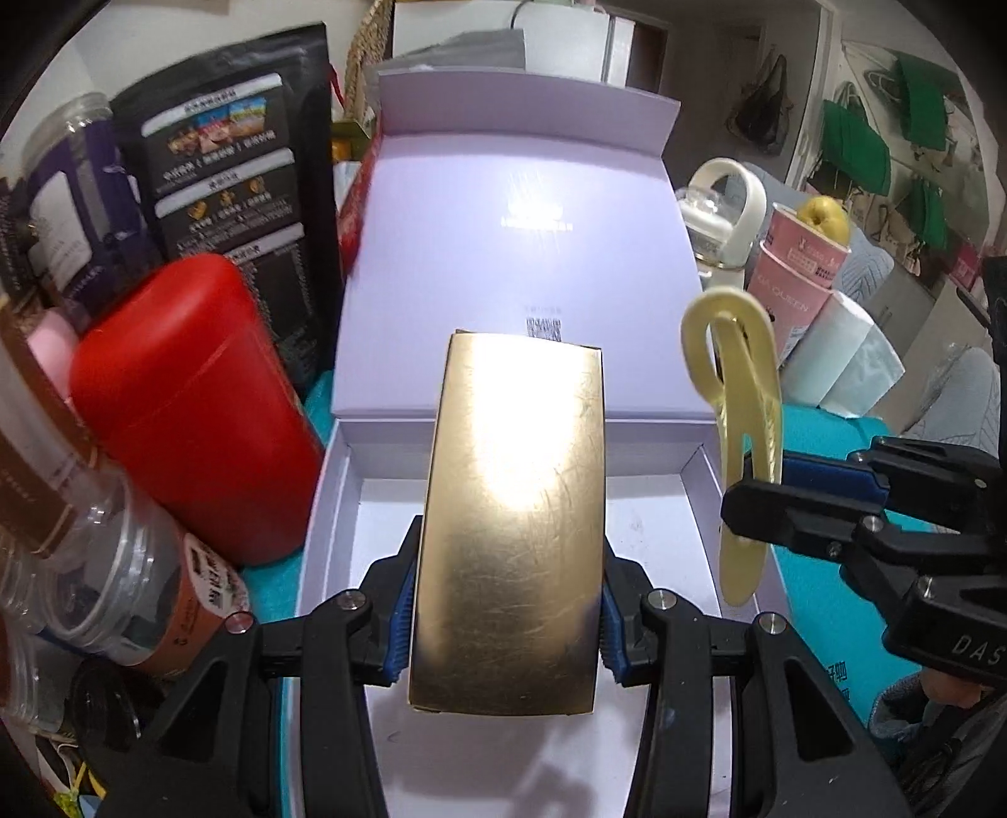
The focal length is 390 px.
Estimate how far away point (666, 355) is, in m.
0.208
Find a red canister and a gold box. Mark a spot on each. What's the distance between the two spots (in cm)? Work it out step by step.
Red canister: pixel (180, 384), depth ≈ 10.3 cm
Gold box: pixel (508, 577), depth ≈ 8.2 cm
Offset across the image ≈ 12.7 cm
Depth offset = 10.3 − 8.2 = 2.1 cm
Distance = √(offset across the image² + depth offset²) = √(12.7² + 2.1²) = 12.9 cm
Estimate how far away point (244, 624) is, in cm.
6.2
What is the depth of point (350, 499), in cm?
19.8
